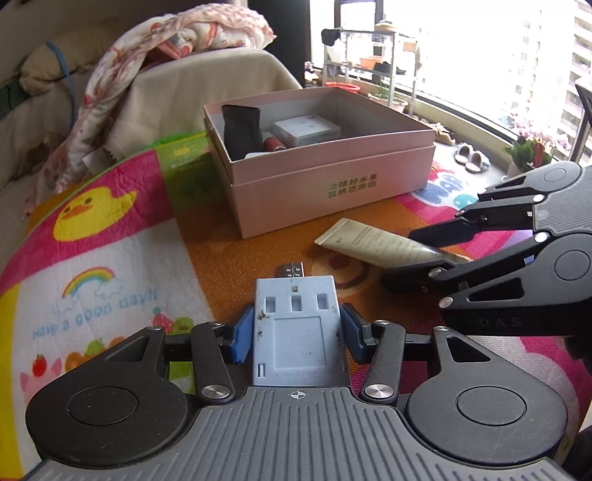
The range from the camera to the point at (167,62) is 0.36 metres.
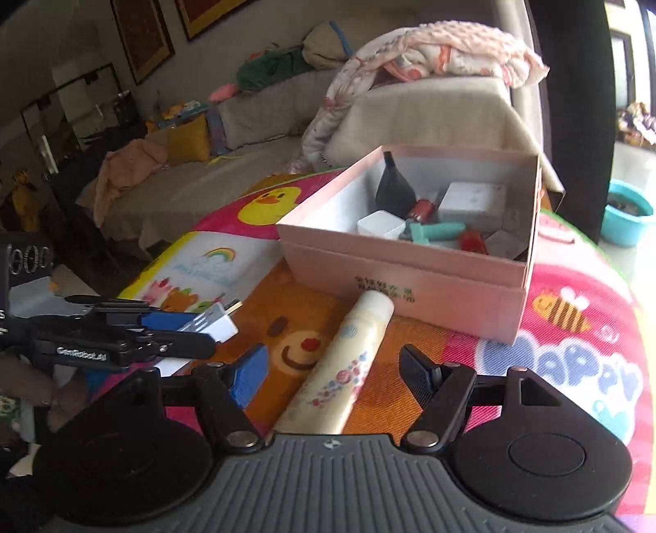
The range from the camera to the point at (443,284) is 0.18 metres.
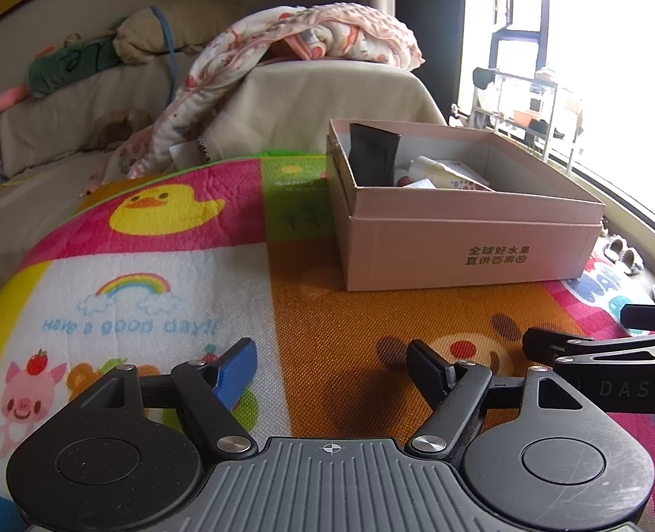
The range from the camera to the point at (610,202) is 1.44 metres.
